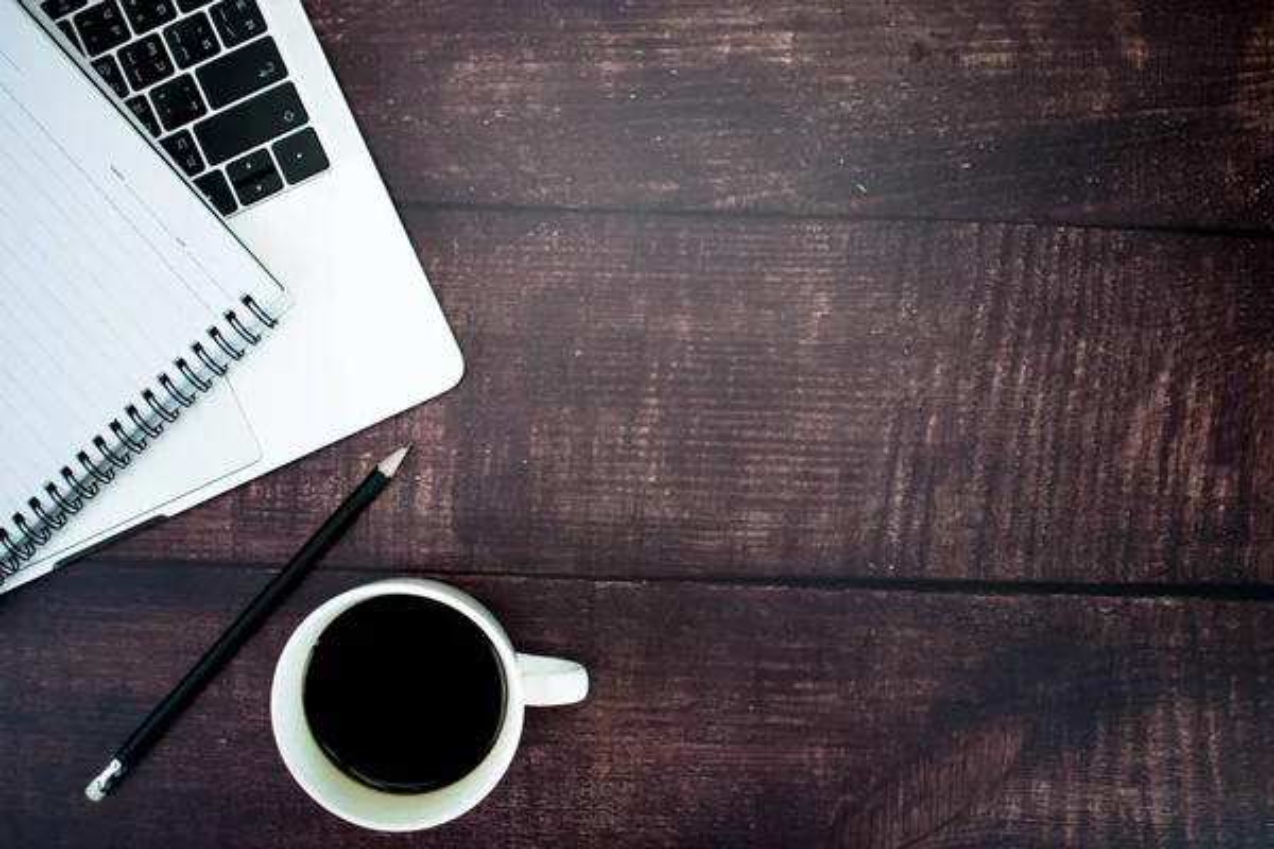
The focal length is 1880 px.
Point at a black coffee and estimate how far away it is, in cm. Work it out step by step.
Location: (404, 692)
Endpoints: (315, 646), (493, 739)
Size in the image = √((493 - 315)² + (739 - 646)²) = 201 px
True size ≈ 7.5 cm
Depth = focal length · true size / size in the image = 1880 · 7.5 / 201 = 70.1 cm
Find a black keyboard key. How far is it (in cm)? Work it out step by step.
Location: (251, 124)
Endpoints: (200, 145), (300, 100)
Size in the image = √((300 - 200)² + (145 - 100)²) = 110 px
True size ≈ 4.1 cm
Depth = focal length · true size / size in the image = 1880 · 4.1 / 110 = 70.1 cm
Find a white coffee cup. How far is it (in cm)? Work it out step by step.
Location: (432, 803)
Endpoints: (279, 743), (584, 680)
Size in the image = √((584 - 279)² + (743 - 680)²) = 311 px
True size ≈ 11.1 cm
Depth = focal length · true size / size in the image = 1880 · 11.1 / 311 = 67.1 cm
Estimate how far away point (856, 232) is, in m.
0.728
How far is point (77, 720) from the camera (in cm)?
73.1
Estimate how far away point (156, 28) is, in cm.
69.6
